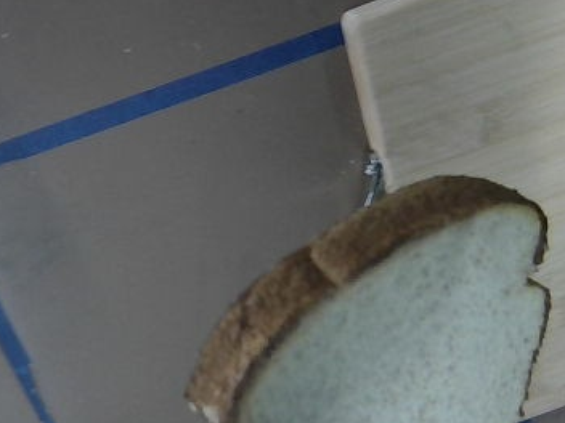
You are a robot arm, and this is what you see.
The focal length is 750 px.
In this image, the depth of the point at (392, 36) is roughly 307 millimeters.
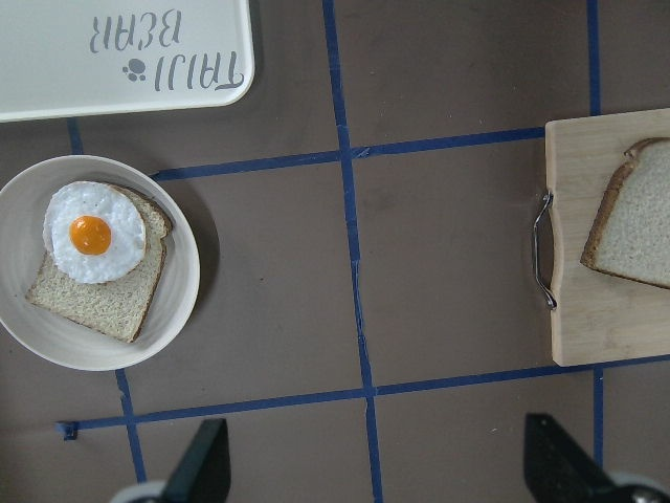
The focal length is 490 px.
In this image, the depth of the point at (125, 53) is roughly 431 millimeters.
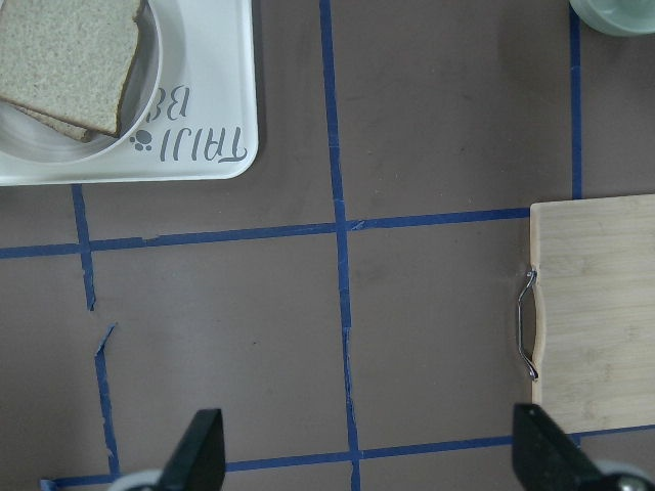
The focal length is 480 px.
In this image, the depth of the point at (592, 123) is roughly 462 millimeters.
